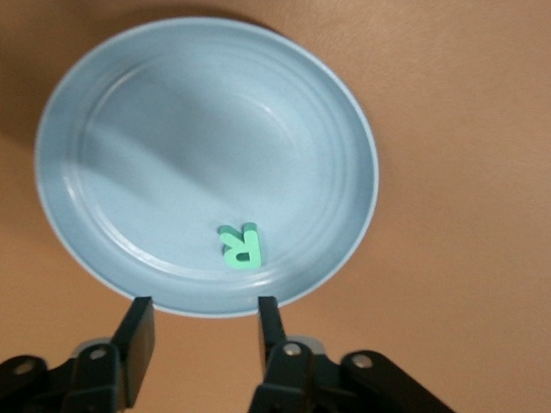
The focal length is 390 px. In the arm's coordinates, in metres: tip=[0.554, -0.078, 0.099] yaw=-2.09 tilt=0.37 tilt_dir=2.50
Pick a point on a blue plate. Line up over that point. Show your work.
Blue plate: pixel (206, 168)
Going straight down, the gripper lands at: (218, 198)
Offset right in the image ≈ -0.007 m
Offset up in the image ≈ 0.022 m
Image right, in the arm's axes = (cos(yaw), sin(yaw)) = (cos(-2.09), sin(-2.09)) = (-0.496, -0.868)
Image up, in the arm's axes = (-sin(yaw), cos(yaw)) = (0.868, -0.496)
Move = offset right · image right + offset up · image up = -0.007 · (-0.496, -0.868) + 0.022 · (0.868, -0.496) = (0.023, -0.005) m
Goal = tip + move = (0.554, -0.078) + (0.023, -0.005) = (0.577, -0.083) m
Distance to move = √(0.023² + (-0.005)²) = 0.024 m
Already lined up (within 0.02 m)? 0.024 ≥ 0.02, so no
